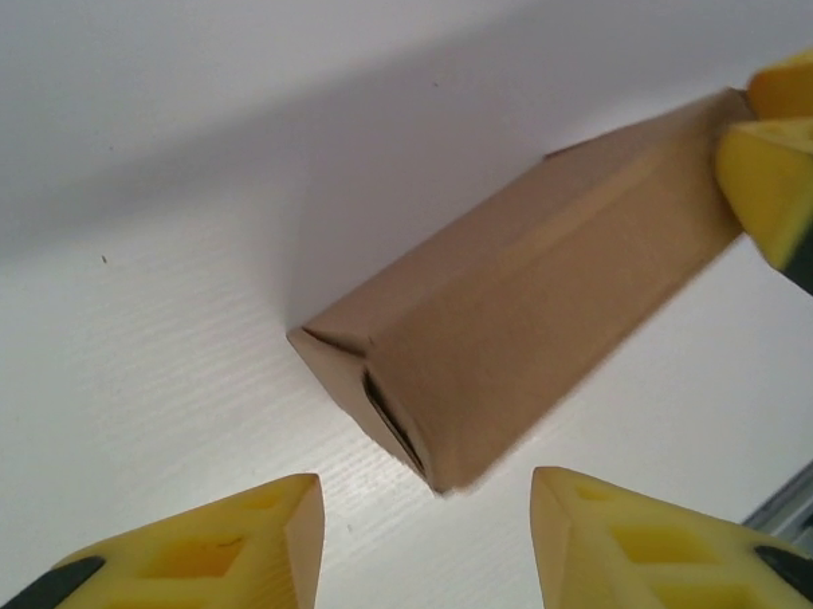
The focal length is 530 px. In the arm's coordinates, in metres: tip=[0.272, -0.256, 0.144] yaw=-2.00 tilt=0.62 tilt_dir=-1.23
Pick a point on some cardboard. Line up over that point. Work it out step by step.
Cardboard: at (495, 283)
Where the gripper would land: (267, 379)
Error right in the image ~ 0.031 m
Error up in the image ~ 0.038 m
Image right, in the arm's axes = (cos(yaw), sin(yaw)) = (cos(-2.00), sin(-2.00)) = (-0.416, -0.909)
Image up, in the arm's axes = (-sin(yaw), cos(yaw)) = (0.909, -0.416)
Move = error right * image right + error up * image up = 0.031 * (-0.416, -0.909) + 0.038 * (0.909, -0.416) = (0.022, -0.044) m
Goal = tip + move = (0.272, -0.256) + (0.022, -0.044) = (0.294, -0.300) m
Distance to move = sqrt(0.022**2 + (-0.044)**2) = 0.049 m
Lined up already (within 0.02 m)? 0.049 >= 0.02, so no
